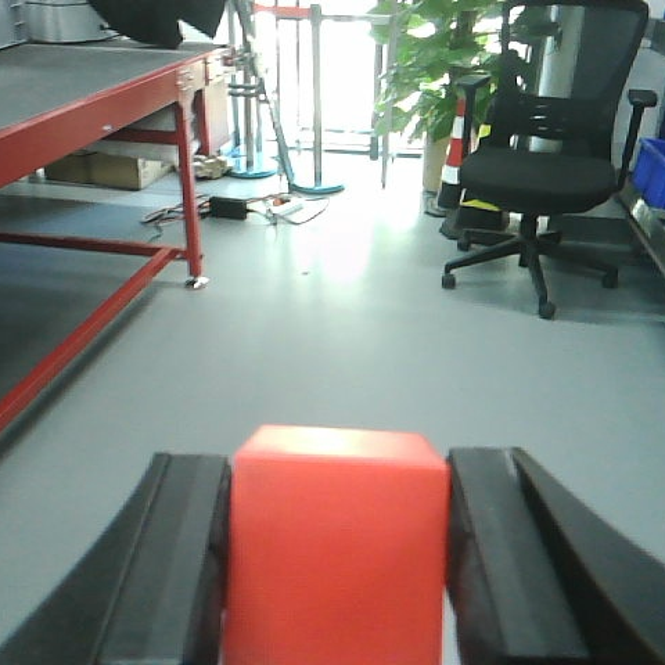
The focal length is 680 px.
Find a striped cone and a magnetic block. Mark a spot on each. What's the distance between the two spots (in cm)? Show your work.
Striped cone: at (450, 200), depth ~ 308.8 cm
Magnetic block: at (337, 532), depth ~ 9.4 cm
Offset across the image ~ 74.7 cm
Depth offset = 308.8 - 9.4 = 299.4 cm
Distance = sqrt(offset across the image**2 + depth offset**2) = sqrt(74.7**2 + 299.4**2) = 308.6 cm
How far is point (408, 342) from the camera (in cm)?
210.1
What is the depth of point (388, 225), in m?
2.977
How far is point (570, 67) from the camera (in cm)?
237.0
